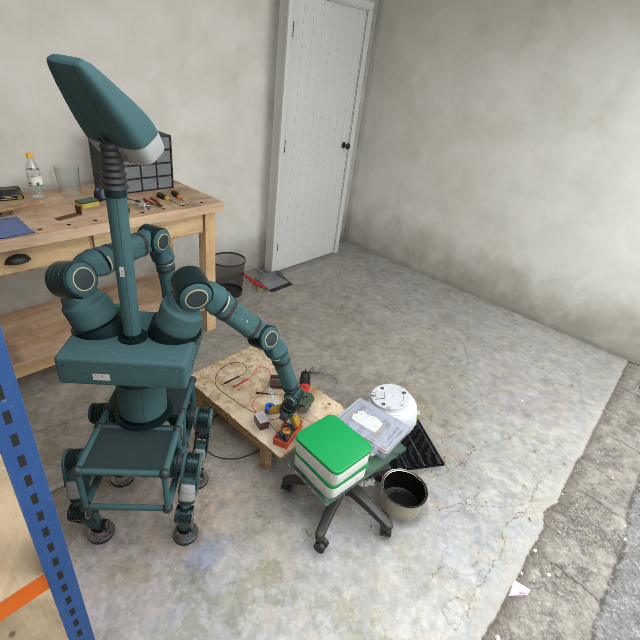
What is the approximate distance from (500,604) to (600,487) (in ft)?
3.059

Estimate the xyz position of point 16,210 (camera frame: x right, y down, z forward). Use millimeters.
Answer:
(-1434, -517, 2094)

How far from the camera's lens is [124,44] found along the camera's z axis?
7.848 feet

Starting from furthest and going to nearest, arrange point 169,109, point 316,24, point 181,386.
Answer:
point 316,24 → point 169,109 → point 181,386

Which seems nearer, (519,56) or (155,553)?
(155,553)

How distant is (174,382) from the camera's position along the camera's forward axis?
1.360m

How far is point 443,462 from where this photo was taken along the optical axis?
2.210m

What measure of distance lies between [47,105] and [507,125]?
9.859 feet

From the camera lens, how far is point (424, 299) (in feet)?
12.339

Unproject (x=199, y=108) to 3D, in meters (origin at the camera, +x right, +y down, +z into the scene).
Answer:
(-0.781, -1.370, 2.872)

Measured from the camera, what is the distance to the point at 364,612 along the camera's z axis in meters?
1.583

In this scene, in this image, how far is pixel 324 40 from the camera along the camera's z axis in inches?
125.77

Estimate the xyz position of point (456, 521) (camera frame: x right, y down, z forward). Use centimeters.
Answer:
(59.9, 88.5, 194.6)

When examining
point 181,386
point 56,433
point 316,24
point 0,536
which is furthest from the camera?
point 316,24

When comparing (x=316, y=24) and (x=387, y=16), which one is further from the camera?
(x=387, y=16)

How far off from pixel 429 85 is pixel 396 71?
344 mm

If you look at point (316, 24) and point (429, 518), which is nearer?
point (429, 518)

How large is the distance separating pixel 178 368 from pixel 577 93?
3.175 m

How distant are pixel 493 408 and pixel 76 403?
231.4 centimetres

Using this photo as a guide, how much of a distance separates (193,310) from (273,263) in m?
2.433

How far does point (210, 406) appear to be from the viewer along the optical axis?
7.776ft

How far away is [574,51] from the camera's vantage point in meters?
2.910

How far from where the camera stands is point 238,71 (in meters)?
2.969
